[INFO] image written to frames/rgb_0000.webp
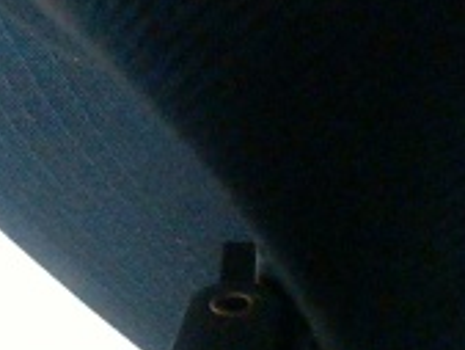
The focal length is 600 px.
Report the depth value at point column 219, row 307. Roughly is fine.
Depth: 8cm.
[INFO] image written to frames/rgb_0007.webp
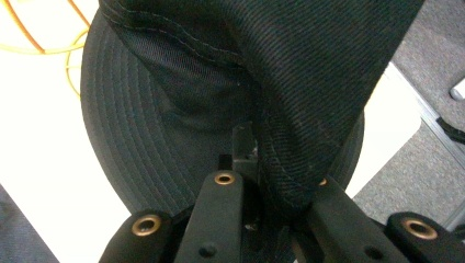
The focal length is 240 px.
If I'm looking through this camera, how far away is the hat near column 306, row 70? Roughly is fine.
About 6cm from the camera.
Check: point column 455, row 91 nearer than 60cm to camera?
Nope
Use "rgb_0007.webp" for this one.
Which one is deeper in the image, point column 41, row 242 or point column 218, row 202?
That's point column 41, row 242.
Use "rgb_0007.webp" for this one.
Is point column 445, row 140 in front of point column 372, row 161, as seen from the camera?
Nope
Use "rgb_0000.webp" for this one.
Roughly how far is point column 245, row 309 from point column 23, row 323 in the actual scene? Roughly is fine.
Roughly 14cm.
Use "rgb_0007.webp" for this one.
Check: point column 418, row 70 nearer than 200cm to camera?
Yep
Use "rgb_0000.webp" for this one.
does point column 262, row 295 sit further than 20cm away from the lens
Nope
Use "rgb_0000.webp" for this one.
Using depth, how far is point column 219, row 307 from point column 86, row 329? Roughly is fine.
About 13cm, straight-line.
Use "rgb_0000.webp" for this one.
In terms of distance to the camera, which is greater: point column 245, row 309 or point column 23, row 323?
I'd go with point column 23, row 323.
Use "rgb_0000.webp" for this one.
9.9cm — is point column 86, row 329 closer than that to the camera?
Nope
